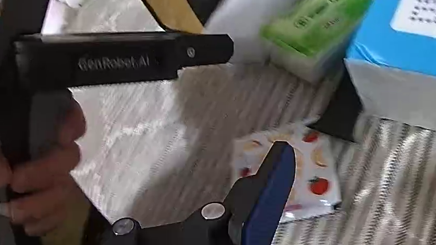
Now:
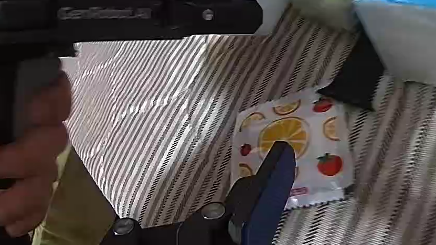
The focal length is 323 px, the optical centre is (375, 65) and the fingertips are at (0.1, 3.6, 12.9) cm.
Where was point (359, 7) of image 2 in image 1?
[348, 64]
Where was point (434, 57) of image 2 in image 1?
[405, 102]
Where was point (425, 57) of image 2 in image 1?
[397, 102]
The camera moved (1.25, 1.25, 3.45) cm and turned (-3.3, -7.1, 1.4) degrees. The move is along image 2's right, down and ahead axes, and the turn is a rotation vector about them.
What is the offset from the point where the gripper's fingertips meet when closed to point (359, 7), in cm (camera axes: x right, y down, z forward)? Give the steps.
Match in image 1: (348, 64)
Lens distortion: small
Corrected for the turn = (348, 64) rotated by (3.3, 7.1, -1.4) degrees = (388, 46)
Disparity in y = 46 − 7 = 39 px
Pixels from centre = 46 − 65 = -19 px
Depth = (focal length × move down − pixels from centre × move ahead) ÷ disparity = (323 × 1.25 − (-19) × 3.45) ÷ 39 = (403.75 − (-65.55)) ÷ 39 = 469.3 ÷ 39 = 12.0 cm
Right of the camera = (x − centre x) × depth ÷ focal length = (359 − 375) × 12.0 ÷ 323 = -0.6 cm
Down from the camera = (y − centre y) × depth ÷ focal length = (7 − 65) × 12.0 ÷ 323 = -2.2 cm
From the fingertips = (right, down, depth) − fingertips = (-0.6, -2.2, 12.0) − (0.1, 3.6, 12.9) = (-0.7, -5.8, -0.9) cm
Would the fingertips close on that exact spot? no
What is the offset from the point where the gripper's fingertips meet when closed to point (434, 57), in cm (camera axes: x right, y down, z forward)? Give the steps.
Match in image 1: (405, 102)
Lens distortion: small
Corrected for the turn = (405, 102) rotated by (3.3, 7.1, -1.4) degrees = (446, 83)
Disparity in y = 83 − 57 = 26 px
Pixels from centre = 83 − 65 = 18 px
Depth = (focal length × move down − pixels from centre × move ahead) ÷ disparity = (323 × 1.25 − 18 × 3.45) ÷ 26 = (403.75 − 62.1) ÷ 26 = 341.65 ÷ 26 = 13.1 cm
Right of the camera = (x − centre x) × depth ÷ focal length = (434 − 375) × 13.1 ÷ 323 = 2.4 cm
Down from the camera = (y − centre y) × depth ÷ focal length = (57 − 65) × 13.1 ÷ 323 = -0.3 cm
From the fingertips = (right, down, depth) − fingertips = (2.4, -0.3, 13.1) − (0.1, 3.6, 12.9) = (2.3, -3.9, 0.2) cm
Would the fingertips close on that exact spot? no
